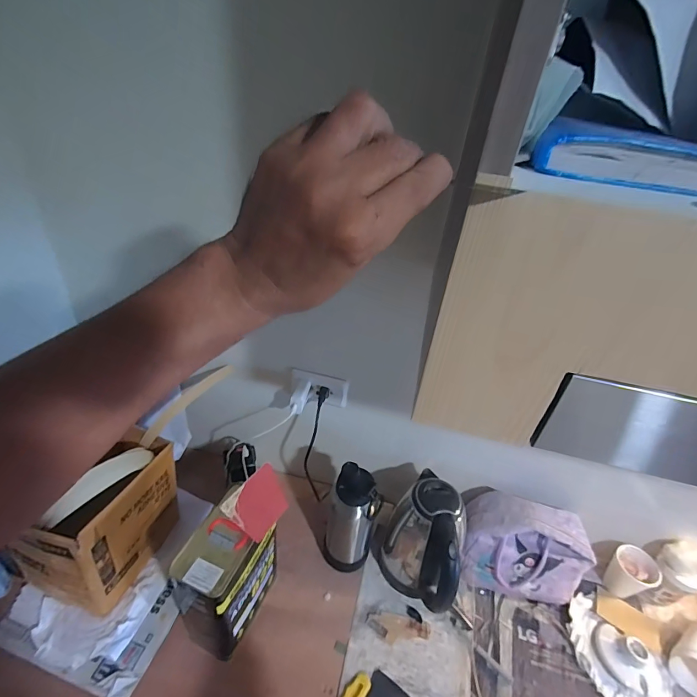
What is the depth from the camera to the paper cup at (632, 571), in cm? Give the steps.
Edges: (602, 578), (662, 577)
Actual span across the view ≈ 12.0 cm
Span in the image = √((662 - 602)² + (578 - 577)²) = 60 px
Focal length ≈ 400 px
Distance = focal length × actual span / span in the image = 400 × 12.0 / 60 = 80.0 cm
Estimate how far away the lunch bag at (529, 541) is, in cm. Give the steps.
Edges: (466, 528), (595, 565)
Actual span across the view ≈ 25.9 cm
Span in the image = √((595 - 466)² + (565 - 528)²) = 134 px
Distance = focal length × actual span / span in the image = 400 × 25.9 / 134 = 77.3 cm
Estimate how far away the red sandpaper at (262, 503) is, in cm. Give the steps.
Edges: (280, 482), (241, 526)
Actual span across the view ≈ 9.3 cm
Span in the image = √((280 - 241)² + (526 - 482)²) = 59 px
Distance = focal length × actual span / span in the image = 400 × 9.3 / 59 = 63.1 cm
